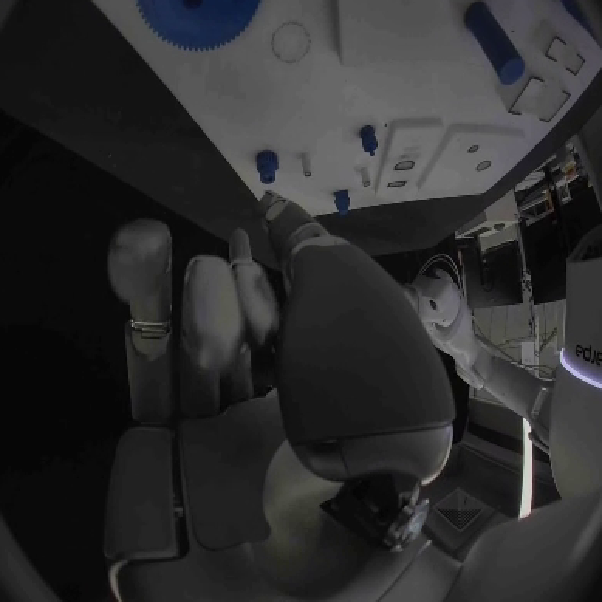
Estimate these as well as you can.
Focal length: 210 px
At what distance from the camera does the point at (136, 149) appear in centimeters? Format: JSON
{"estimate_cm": 13.1}
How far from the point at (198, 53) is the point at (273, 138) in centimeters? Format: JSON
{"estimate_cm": 8.9}
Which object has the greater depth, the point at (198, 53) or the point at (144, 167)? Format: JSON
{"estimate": "point at (144, 167)"}
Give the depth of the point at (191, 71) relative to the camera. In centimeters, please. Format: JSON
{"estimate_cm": 8.5}
